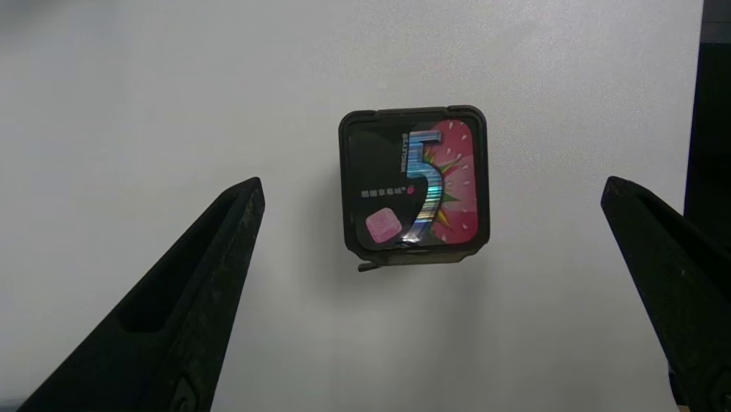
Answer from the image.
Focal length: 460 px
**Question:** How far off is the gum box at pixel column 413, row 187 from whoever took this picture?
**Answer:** Around 12.8 centimetres

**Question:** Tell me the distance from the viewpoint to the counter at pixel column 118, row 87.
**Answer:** Around 21.6 centimetres

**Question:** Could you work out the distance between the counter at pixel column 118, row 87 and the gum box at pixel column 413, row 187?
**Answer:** Around 16.0 centimetres

